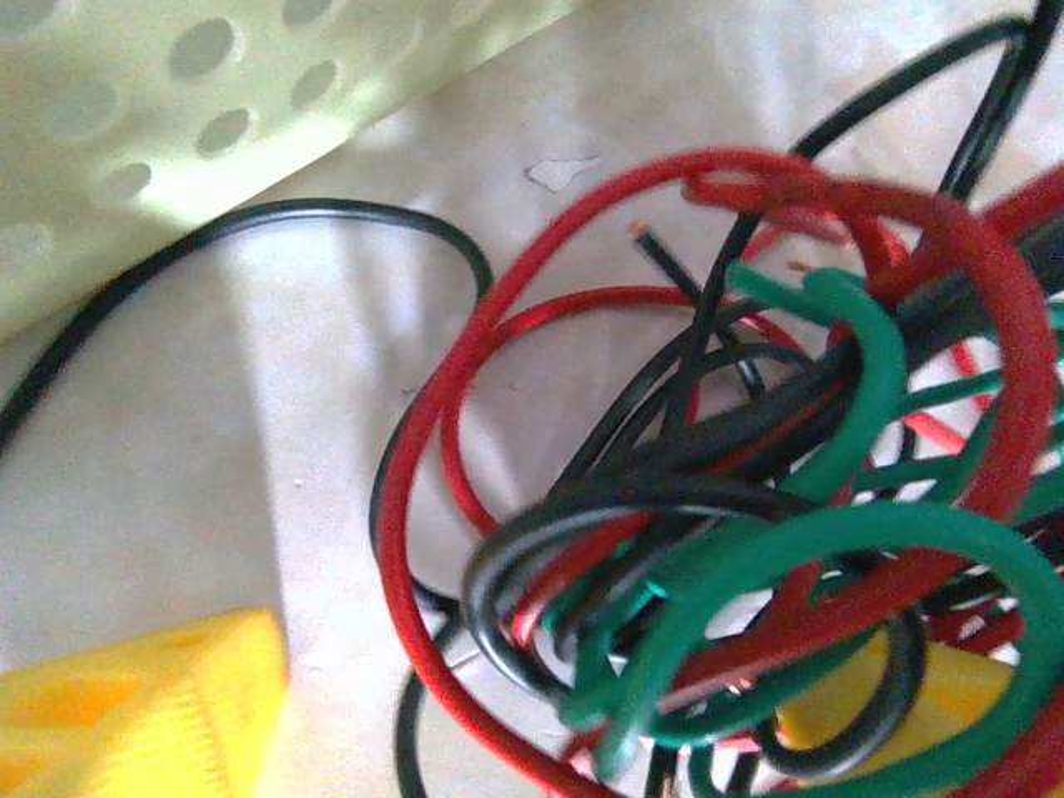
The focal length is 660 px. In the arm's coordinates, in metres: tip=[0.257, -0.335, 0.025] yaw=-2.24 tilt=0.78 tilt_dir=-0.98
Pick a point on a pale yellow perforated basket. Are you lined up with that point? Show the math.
Pale yellow perforated basket: at (157, 112)
Spot straight below the gripper: (526, 643)
Gap right in the image ≈ -0.051 m
Gap up in the image ≈ 0.060 m
Image right, in the arm's axes = (cos(yaw), sin(yaw)) = (cos(-2.24), sin(-2.24)) = (-0.620, -0.784)
Image up, in the arm's axes = (-sin(yaw), cos(yaw)) = (0.784, -0.620)
Move = gap right * image right + gap up * image up = -0.051 * (-0.620, -0.784) + 0.060 * (0.784, -0.620) = (0.079, 0.003) m
Target = tip + move = (0.257, -0.335) + (0.079, 0.003) = (0.336, -0.332) m
Length of the move = sqrt(0.079^2 + 0.003^2) = 0.079 m
Lined up (within 0.02 m)? 0.079 >= 0.02, so no
